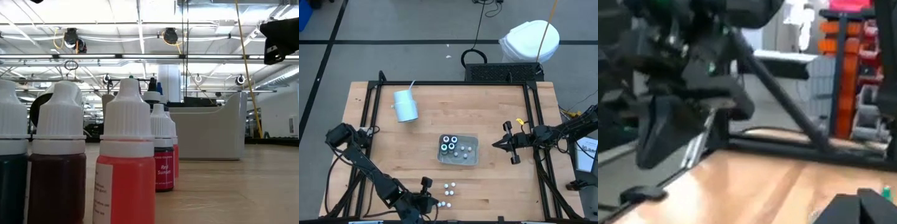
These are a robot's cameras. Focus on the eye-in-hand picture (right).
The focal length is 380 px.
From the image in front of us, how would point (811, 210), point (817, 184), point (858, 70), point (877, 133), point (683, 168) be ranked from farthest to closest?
1. point (858, 70)
2. point (877, 133)
3. point (683, 168)
4. point (817, 184)
5. point (811, 210)

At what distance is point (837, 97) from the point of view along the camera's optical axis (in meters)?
2.543

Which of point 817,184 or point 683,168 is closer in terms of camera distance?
point 817,184

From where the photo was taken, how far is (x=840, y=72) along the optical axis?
2.500 meters

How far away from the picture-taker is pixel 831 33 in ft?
8.504

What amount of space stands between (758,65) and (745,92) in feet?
1.075

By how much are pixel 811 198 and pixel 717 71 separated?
0.797 ft

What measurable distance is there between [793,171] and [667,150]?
307 mm

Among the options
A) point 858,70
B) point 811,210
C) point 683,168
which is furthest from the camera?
point 858,70

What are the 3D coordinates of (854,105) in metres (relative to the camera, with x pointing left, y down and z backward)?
(-0.694, -0.044, -2.423)

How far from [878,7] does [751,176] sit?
34.9cm

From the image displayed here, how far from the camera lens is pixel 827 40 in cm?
262.3

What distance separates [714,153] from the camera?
74.9 centimetres

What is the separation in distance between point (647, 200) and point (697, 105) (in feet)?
0.684

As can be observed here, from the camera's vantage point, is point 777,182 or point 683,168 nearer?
point 777,182

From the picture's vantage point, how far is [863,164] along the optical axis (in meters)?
0.683

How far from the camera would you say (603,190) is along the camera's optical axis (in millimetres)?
2516

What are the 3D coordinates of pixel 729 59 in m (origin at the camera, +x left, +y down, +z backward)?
(0.019, -0.065, -0.492)

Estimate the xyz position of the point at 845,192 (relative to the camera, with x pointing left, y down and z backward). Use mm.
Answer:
(-155, 128, -583)

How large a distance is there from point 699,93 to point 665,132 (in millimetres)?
52

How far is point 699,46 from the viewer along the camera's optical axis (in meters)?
0.449

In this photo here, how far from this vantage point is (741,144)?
0.766 meters

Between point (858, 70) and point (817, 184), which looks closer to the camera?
point (817, 184)
